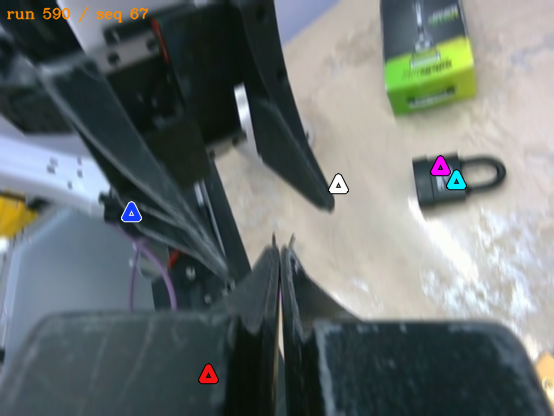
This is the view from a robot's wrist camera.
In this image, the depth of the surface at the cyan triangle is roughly 0.352 m.
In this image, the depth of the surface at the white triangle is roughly 0.453 m.
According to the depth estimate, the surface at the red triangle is 0.031 m from the camera.
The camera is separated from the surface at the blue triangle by 0.197 m.
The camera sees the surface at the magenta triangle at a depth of 0.366 m.
